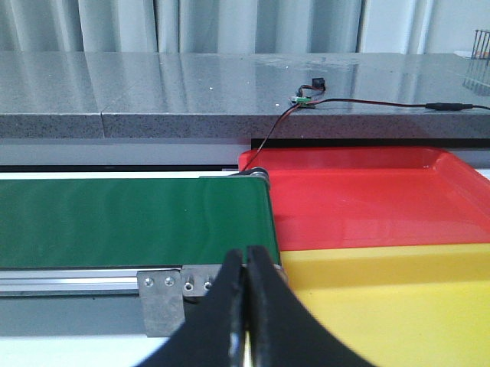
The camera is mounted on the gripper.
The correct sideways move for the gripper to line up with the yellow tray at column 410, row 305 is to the right.
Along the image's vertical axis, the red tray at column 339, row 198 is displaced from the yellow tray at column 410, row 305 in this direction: up.
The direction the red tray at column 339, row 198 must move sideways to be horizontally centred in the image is left.
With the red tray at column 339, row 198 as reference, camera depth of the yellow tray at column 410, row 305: closer.
